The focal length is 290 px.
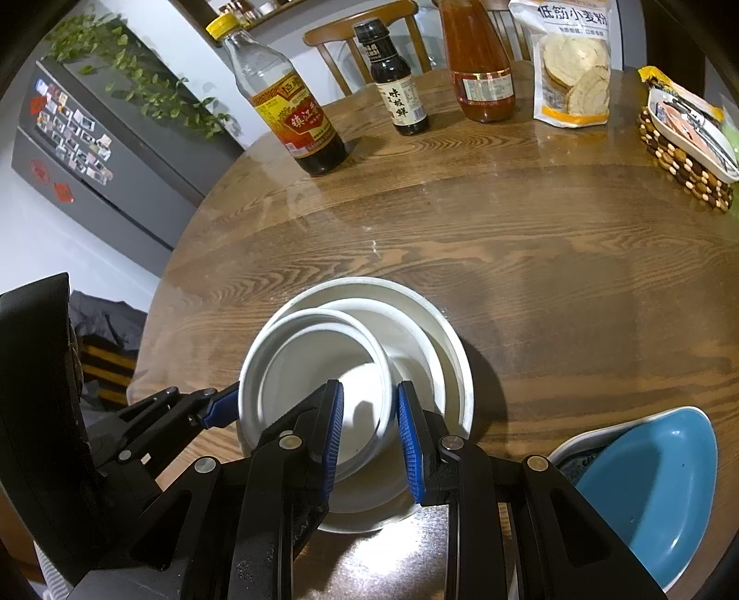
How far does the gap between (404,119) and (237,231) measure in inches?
9.90

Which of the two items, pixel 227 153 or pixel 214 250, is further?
pixel 227 153

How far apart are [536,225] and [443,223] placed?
7.6cm

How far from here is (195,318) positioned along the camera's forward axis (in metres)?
0.305

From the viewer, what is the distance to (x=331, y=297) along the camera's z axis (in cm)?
15.7

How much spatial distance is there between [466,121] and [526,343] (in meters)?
0.261

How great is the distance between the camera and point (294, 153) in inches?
10.95

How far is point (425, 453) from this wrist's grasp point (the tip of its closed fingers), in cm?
5.8

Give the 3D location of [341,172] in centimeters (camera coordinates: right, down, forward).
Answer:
(-3.0, -16.3, 29.8)

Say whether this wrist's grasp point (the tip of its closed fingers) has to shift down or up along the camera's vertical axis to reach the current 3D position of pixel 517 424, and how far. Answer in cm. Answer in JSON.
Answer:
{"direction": "down", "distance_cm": 2.8}

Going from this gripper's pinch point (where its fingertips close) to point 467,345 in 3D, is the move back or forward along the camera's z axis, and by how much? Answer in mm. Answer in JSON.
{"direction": "forward", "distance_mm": 43}

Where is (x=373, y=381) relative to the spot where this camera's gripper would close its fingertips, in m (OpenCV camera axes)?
(0.002, 0.001, 0.026)

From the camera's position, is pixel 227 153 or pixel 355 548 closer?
pixel 355 548

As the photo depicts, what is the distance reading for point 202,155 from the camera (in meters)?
0.924

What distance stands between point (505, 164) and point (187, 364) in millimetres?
393

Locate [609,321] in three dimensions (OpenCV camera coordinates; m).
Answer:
(0.158, 0.005, 0.135)

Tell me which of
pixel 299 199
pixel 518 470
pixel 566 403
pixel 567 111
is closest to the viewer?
pixel 518 470

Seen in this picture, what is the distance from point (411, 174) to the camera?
25.2 cm

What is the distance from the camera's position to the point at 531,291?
16.7cm

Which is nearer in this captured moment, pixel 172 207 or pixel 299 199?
pixel 299 199

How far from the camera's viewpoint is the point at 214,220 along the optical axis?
39.2 centimetres

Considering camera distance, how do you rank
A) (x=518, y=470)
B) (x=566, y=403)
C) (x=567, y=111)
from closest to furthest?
(x=518, y=470) → (x=566, y=403) → (x=567, y=111)

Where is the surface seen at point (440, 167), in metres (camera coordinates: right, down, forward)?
(0.070, -0.141, 0.241)

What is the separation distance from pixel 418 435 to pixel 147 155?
121.2 cm

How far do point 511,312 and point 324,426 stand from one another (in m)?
0.140

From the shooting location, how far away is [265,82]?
0.193m

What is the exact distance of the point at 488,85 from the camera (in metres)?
0.197
